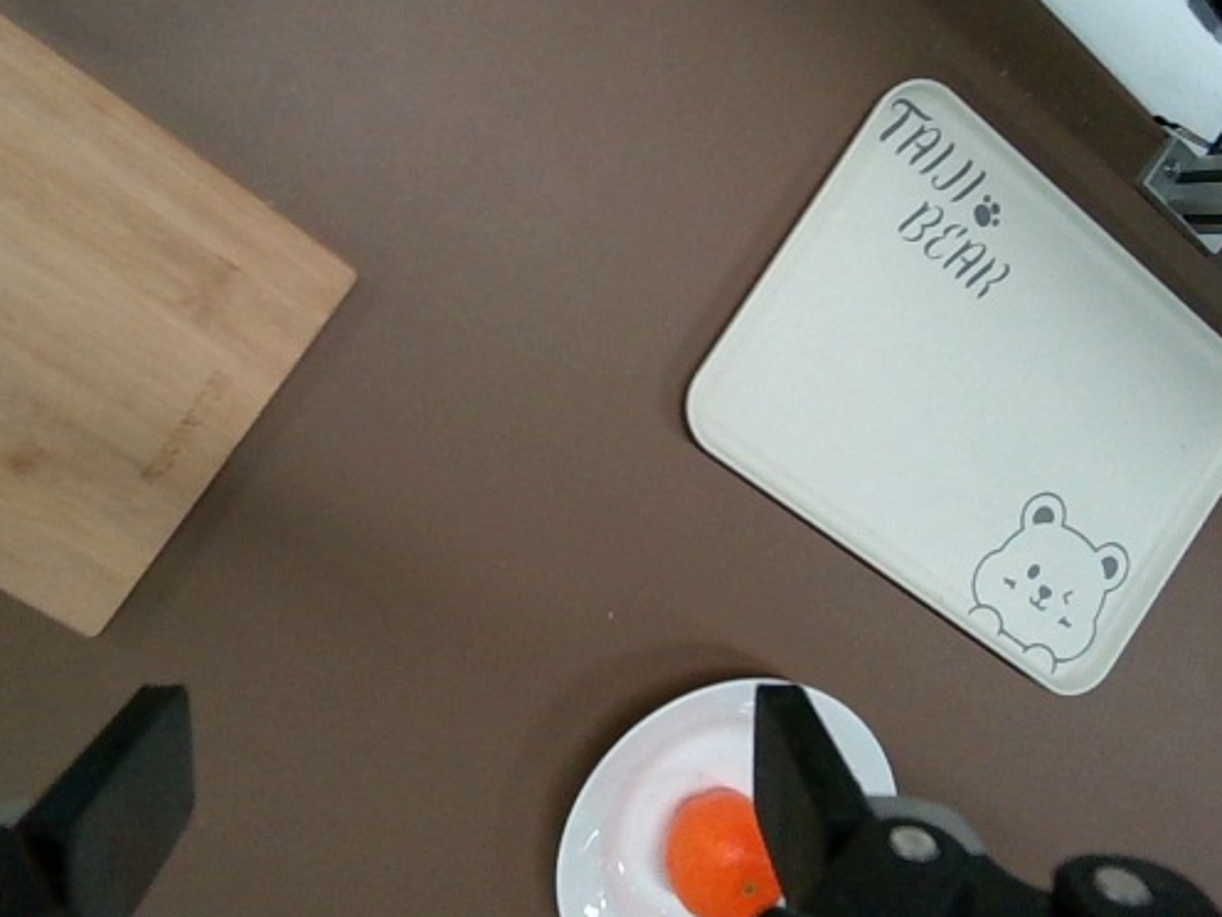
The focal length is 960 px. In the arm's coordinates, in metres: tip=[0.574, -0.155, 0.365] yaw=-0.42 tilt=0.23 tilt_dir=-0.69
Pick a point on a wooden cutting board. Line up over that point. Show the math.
Wooden cutting board: at (20, 321)
Where the gripper would land: (366, 360)
Gap right in the image ≈ -0.168 m
Gap up in the image ≈ 0.031 m
Image right, in the arm's axes = (cos(yaw), sin(yaw)) = (cos(-0.42), sin(-0.42)) = (0.913, -0.408)
Image up, in the arm's axes = (-sin(yaw), cos(yaw)) = (0.408, 0.913)
Move = gap right · image right + gap up · image up = -0.168 · (0.913, -0.408) + 0.031 · (0.408, 0.913) = (-0.141, 0.097) m
Goal = tip + move = (0.574, -0.155) + (-0.141, 0.097) = (0.433, -0.058) m
Length of the move = √((-0.141)² + 0.097²) = 0.171 m
Lined up before moving (within 0.02 m)? 0.171 ≥ 0.02, so no
